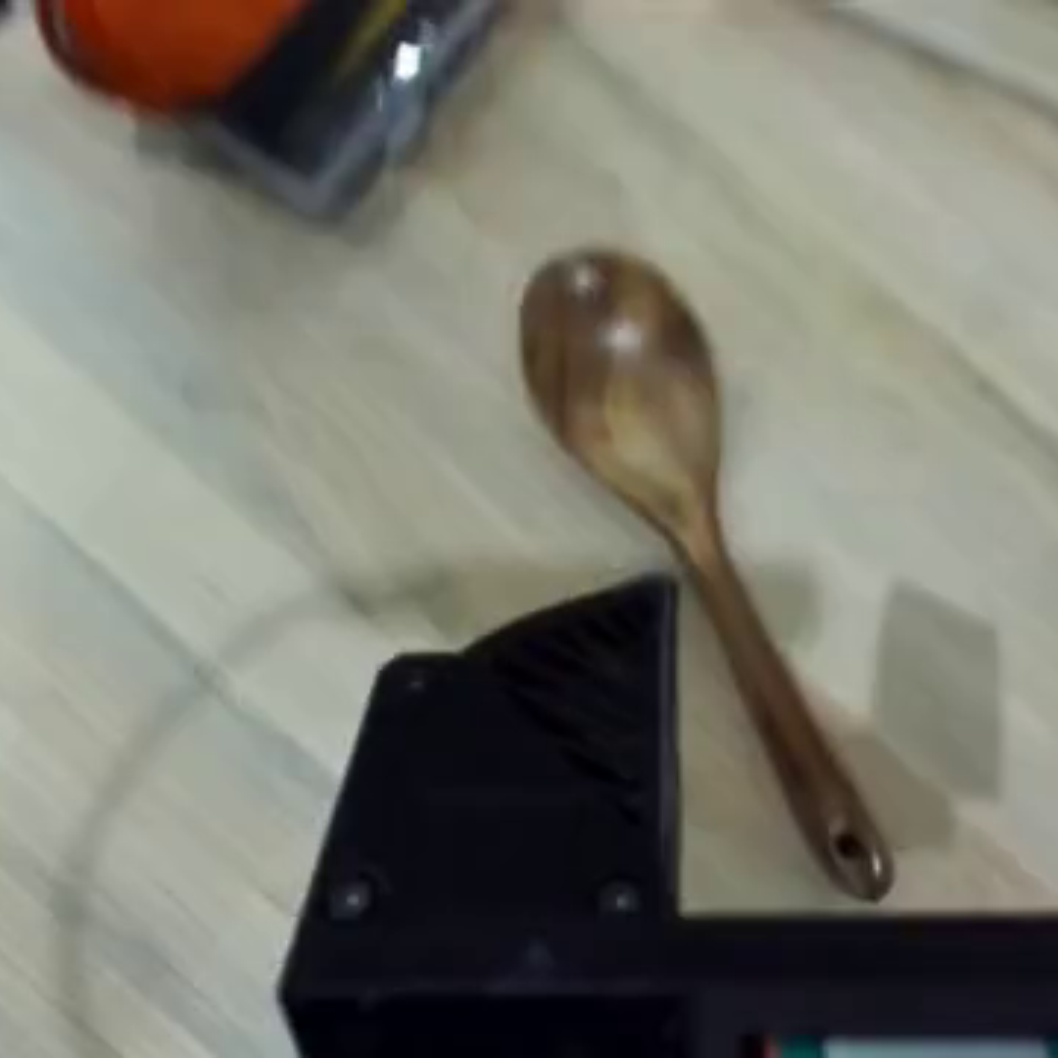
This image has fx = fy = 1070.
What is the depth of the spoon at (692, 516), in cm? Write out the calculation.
Physical size ≈ 25.4 cm
Opposite edges: (562, 255), (882, 894)
Apparent size = √((882 − 562)² + (894 − 255)²) = 715 px
Depth = focal length × physical size / apparent size = 1070 × 25.4 / 715 = 38.0 cm
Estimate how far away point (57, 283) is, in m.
0.386
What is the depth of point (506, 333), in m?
0.402
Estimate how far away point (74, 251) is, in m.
0.389
